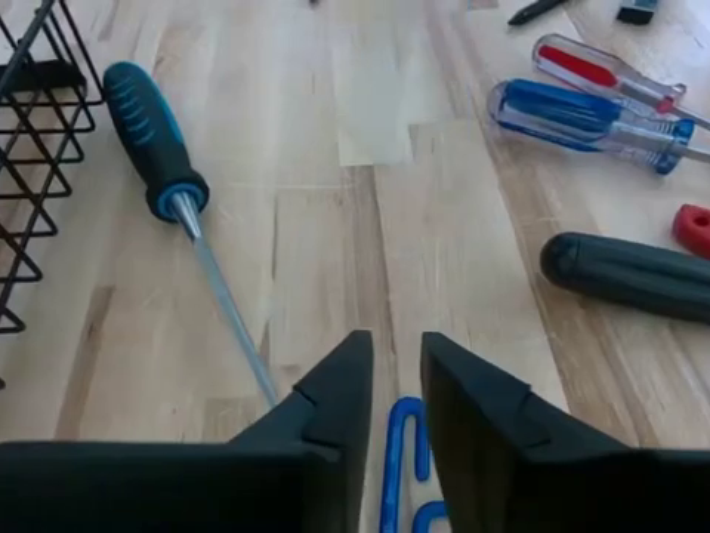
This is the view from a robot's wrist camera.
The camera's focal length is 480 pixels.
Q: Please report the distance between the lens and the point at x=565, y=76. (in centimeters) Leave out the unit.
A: 30.2
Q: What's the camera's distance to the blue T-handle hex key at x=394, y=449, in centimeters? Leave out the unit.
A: 19.3
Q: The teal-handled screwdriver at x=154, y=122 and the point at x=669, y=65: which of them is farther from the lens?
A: point at x=669, y=65
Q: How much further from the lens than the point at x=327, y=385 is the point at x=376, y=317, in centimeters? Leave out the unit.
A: 15.1
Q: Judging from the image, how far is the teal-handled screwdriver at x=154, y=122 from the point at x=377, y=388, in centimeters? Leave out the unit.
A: 19.1
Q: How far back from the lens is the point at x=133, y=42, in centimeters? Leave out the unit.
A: 36.8
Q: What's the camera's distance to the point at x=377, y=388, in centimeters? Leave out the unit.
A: 20.9
